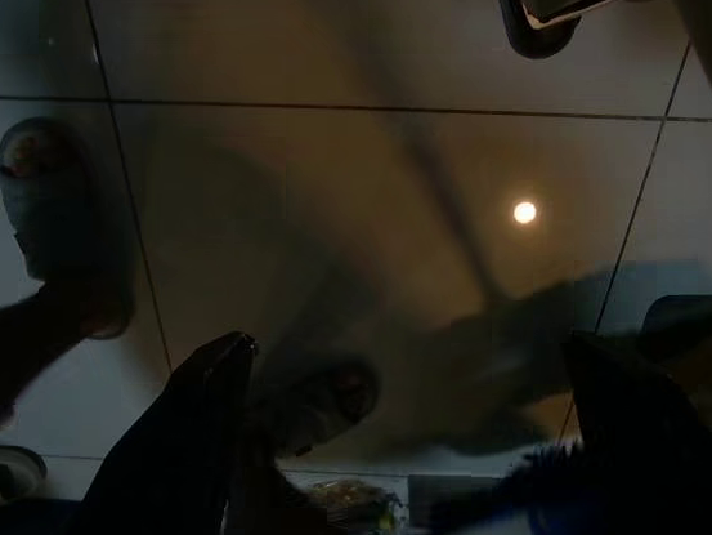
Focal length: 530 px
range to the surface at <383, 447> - 0.775 m
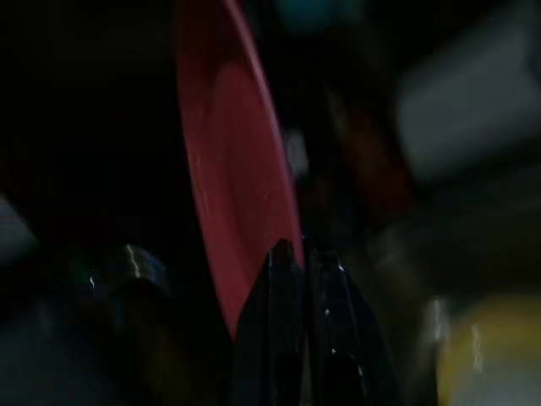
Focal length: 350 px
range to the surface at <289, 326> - 0.073 m
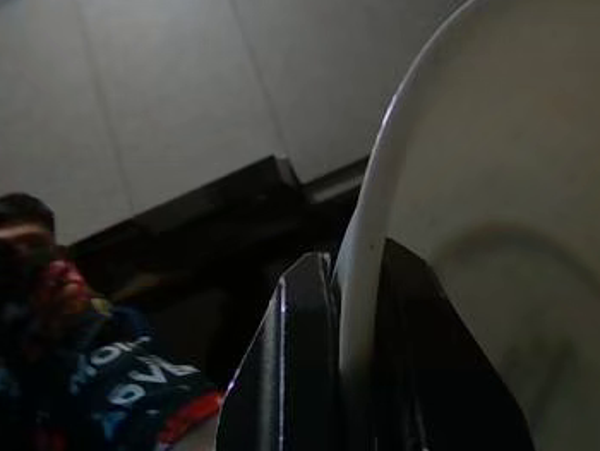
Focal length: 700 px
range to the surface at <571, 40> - 0.136 m
